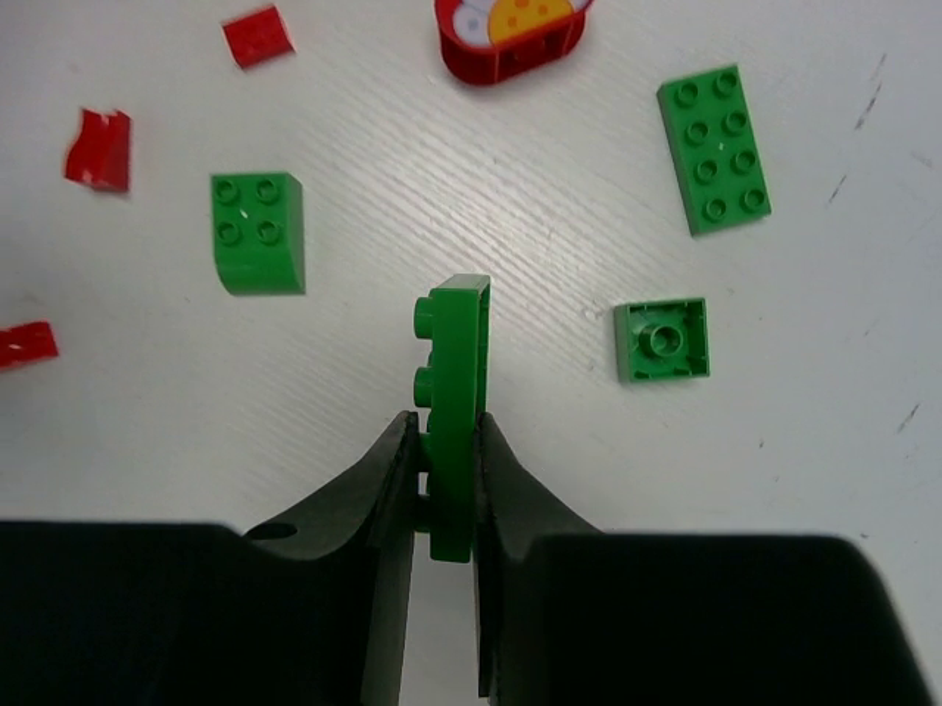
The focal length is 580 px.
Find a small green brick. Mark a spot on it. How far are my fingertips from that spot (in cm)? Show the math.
Where the fingertips would meet: pixel (447, 426), depth ≈ 14.9 cm
Small green brick: pixel (704, 111), depth ≈ 23.5 cm
Forward = object depth − fingertip depth = 23.5 − 14.9 = 8.6 cm
Right of the fingertips ≈ 10.2 cm
Down from the fingertips ≈ -12.0 cm
Straight-line distance = √(forward² + right² + down²) = √(8.6² + 10.2² + (-12.0)²) = 17.9 cm
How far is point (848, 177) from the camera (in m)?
0.24
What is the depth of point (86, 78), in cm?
24.6
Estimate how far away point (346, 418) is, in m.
0.25
